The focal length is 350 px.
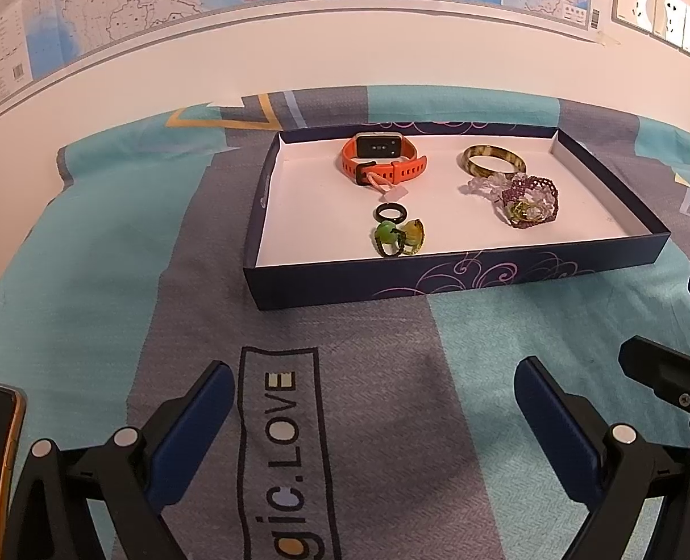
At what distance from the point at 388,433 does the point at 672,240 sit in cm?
30.5

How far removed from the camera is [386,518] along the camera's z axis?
0.376 ft

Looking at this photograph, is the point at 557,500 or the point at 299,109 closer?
the point at 557,500

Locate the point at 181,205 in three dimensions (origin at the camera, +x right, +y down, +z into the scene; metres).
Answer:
(-0.145, -0.063, 0.277)

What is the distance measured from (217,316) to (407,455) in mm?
126

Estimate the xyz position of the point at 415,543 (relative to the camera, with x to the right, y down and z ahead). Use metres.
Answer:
(0.025, 0.104, 0.106)

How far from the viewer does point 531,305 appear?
7.24 inches

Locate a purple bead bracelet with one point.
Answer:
(532, 201)

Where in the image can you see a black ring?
[390,213]

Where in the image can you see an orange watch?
(383, 160)

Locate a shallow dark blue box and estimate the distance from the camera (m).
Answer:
(461, 275), 0.185 m

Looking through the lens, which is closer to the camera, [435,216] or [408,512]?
[408,512]

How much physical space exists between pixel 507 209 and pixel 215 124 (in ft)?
1.076

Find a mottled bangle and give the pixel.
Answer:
(494, 160)

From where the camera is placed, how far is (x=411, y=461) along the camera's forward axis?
0.132 meters

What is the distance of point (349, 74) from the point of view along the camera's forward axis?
0.349m

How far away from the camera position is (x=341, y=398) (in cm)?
15.6

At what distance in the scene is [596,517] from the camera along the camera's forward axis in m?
0.038

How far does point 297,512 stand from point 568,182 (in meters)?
0.339

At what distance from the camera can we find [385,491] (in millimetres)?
123

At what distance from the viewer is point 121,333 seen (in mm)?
184

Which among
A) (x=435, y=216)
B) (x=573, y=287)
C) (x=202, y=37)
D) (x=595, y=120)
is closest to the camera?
(x=573, y=287)
